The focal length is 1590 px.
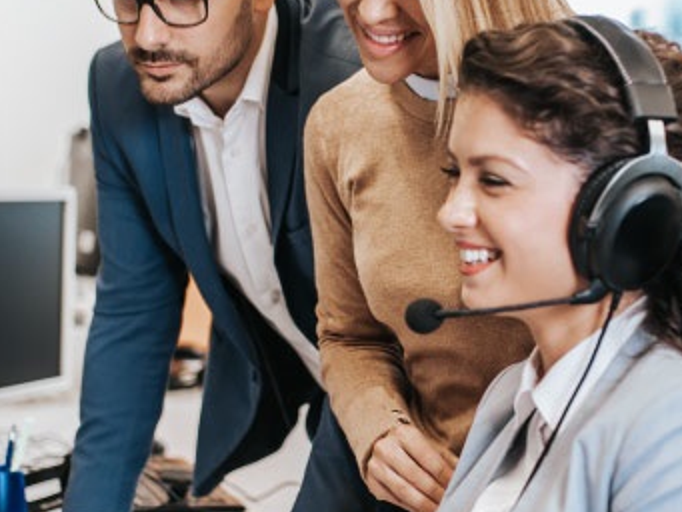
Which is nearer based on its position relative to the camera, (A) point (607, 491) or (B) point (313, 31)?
(A) point (607, 491)

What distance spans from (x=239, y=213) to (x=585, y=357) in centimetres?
79

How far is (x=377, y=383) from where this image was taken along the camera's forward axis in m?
1.51

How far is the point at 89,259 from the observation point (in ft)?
11.8

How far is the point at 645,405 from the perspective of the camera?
103cm

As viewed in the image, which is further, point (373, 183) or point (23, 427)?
point (23, 427)

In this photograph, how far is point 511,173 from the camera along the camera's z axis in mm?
1122

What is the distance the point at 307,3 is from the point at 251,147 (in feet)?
0.63

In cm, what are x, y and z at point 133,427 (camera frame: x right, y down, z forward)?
(-23, 19, 184)

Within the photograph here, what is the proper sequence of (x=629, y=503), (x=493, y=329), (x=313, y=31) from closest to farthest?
(x=629, y=503) < (x=493, y=329) < (x=313, y=31)

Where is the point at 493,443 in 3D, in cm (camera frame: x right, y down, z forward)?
(12, 15, 123)

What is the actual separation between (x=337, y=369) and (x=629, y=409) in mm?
549

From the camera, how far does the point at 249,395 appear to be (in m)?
1.92

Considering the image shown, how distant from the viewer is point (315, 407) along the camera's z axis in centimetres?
204

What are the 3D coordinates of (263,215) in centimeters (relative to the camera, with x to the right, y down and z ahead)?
(-9, -5, 188)

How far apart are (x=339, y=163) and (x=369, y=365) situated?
201 mm

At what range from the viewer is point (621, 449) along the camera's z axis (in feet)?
3.33

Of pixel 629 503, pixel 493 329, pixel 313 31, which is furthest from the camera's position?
pixel 313 31

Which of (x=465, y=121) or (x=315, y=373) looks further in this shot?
(x=315, y=373)

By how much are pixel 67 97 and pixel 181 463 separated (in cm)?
191

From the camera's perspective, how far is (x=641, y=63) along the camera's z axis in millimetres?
1111

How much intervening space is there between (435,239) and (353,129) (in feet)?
0.49

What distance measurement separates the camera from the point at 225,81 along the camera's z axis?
183 centimetres
